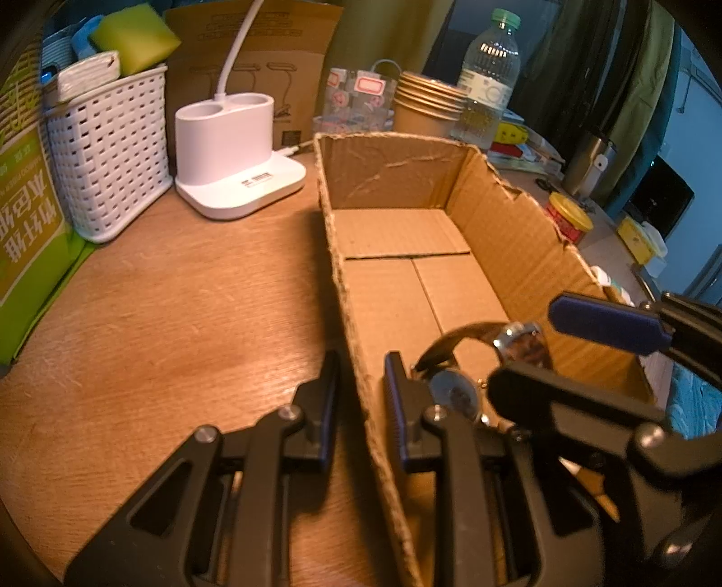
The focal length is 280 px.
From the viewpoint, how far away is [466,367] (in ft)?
0.470

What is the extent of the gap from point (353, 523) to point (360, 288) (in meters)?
0.127

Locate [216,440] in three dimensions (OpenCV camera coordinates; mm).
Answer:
(-40, 42, 62)

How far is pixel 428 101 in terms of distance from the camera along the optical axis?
8.19 inches

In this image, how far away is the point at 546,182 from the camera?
0.419m

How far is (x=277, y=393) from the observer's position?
4.65 inches

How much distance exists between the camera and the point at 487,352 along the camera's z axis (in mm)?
151

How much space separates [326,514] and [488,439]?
0.243 feet

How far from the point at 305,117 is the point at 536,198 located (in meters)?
0.353

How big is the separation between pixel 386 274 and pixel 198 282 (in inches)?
4.63

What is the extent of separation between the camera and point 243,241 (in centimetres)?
17.4

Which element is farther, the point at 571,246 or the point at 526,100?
the point at 526,100

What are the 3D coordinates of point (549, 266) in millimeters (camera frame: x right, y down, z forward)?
(114, -15, 135)

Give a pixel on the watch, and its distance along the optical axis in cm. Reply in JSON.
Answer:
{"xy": [456, 393], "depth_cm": 12.1}

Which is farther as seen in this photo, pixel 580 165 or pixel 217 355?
pixel 580 165

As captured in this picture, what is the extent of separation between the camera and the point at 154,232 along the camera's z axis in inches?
6.39

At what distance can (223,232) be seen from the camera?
17.5cm

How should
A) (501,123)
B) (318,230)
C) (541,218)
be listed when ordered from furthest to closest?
(501,123), (318,230), (541,218)
